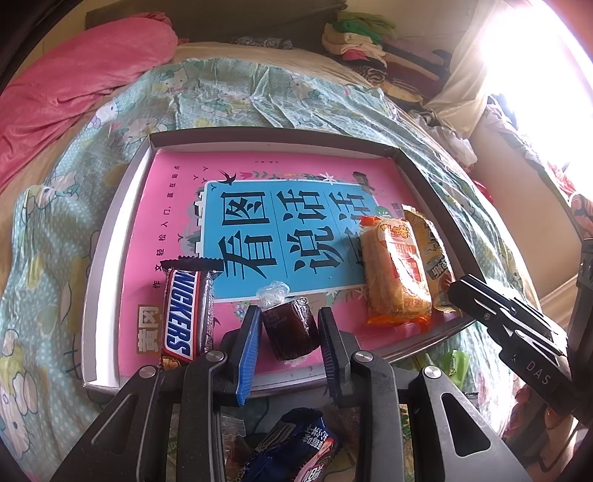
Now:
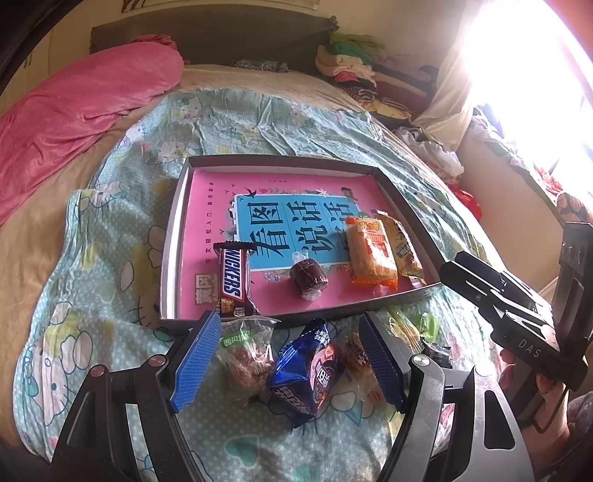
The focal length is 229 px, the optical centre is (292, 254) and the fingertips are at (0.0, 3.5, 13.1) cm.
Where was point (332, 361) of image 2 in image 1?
[329, 450]
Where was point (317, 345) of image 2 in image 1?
[306, 451]
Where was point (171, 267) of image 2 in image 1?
[108, 295]
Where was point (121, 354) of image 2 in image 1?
[58, 413]
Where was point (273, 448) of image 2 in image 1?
out of view
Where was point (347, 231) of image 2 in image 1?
[362, 236]
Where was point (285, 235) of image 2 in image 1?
[271, 243]
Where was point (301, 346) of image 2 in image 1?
[278, 450]
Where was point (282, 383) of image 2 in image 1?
out of view
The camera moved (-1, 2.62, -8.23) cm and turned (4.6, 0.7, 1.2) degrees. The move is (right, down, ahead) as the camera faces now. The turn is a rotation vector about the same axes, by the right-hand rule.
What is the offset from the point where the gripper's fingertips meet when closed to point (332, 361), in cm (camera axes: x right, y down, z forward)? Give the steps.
In image 1: (329, 450)
Lens distortion: too large to triangulate
Estimated depth ~ 16.0 cm
Right of the camera ~ 3.1 cm
Down from the camera ~ 8.2 cm
From the fingertips = (right, down, depth) - fingertips = (3.1, 8.2, 16.0) - (0.0, 3.5, 13.1) = (3.1, 4.7, 2.9) cm
Between the fingers? no
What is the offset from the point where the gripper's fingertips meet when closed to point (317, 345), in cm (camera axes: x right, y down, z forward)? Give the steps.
In image 1: (306, 451)
Lens distortion: too large to triangulate
Estimated depth ~ 14.4 cm
Right of the camera ~ 1.7 cm
Down from the camera ~ 6.0 cm
From the fingertips = (right, down, depth) - fingertips = (1.7, 6.0, 14.4) - (0.0, 3.5, 13.1) = (1.7, 2.5, 1.3) cm
Between the fingers? no
